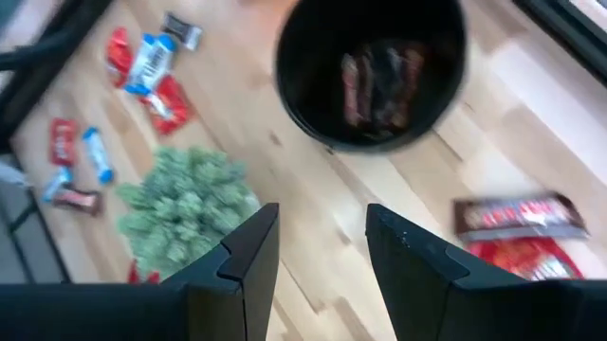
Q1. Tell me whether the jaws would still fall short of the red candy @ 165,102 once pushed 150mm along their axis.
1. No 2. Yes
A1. 2

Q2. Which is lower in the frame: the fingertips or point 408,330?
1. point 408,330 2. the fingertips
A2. 1

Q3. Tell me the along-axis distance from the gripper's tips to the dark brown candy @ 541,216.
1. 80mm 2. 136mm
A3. 2

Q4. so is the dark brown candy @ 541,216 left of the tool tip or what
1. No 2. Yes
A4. 1

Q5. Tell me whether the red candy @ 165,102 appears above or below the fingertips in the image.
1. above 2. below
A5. 1

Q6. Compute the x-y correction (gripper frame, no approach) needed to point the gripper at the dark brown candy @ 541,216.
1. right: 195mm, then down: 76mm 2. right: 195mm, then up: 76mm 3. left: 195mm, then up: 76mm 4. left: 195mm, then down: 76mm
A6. 1

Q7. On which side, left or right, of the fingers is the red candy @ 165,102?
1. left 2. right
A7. 1

